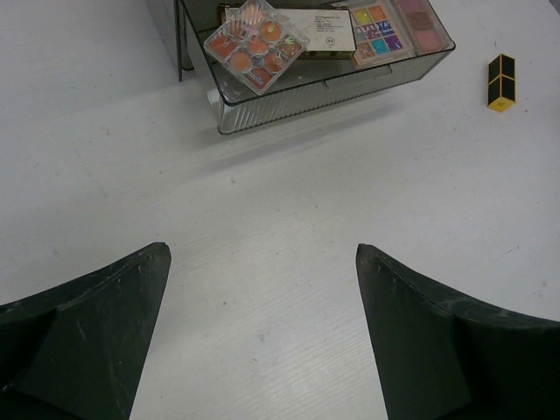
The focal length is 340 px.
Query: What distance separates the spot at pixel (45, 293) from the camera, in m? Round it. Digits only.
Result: 0.09
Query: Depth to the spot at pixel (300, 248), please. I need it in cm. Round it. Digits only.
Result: 34
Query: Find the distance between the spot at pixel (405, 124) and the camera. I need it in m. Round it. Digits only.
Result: 0.41
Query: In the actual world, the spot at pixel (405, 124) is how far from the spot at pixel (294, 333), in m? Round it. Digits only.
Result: 0.28
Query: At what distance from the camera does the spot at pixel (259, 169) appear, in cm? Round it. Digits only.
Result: 35
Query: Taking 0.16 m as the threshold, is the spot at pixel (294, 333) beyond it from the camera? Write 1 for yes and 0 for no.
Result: 1
